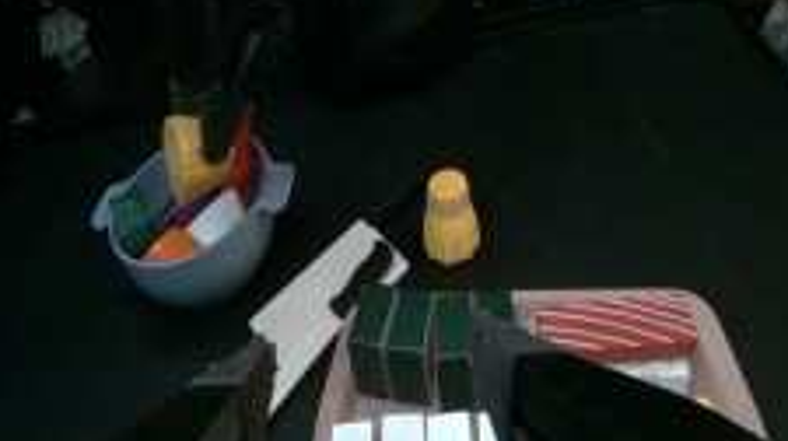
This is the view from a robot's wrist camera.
Find the true width of the small yellow bottle.
Answer:
3.6cm.
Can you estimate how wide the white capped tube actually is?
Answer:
No white capped tube in this image.
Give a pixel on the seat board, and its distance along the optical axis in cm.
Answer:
Not in this picture.
